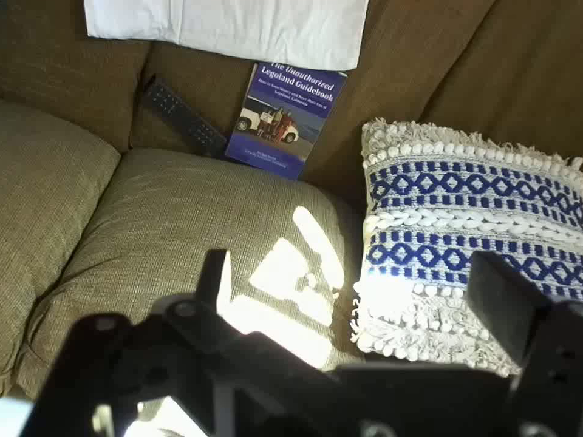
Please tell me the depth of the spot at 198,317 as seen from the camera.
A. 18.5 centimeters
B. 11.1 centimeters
B
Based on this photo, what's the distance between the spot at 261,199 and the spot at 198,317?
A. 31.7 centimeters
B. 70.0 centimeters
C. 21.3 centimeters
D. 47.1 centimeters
B
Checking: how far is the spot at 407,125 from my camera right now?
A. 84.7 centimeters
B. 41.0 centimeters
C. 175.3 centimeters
A
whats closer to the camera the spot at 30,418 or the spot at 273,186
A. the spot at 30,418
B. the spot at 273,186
A
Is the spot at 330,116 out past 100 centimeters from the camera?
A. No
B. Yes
A
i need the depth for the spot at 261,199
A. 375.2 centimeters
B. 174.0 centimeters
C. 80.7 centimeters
C
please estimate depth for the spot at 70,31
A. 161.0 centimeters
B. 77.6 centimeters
B
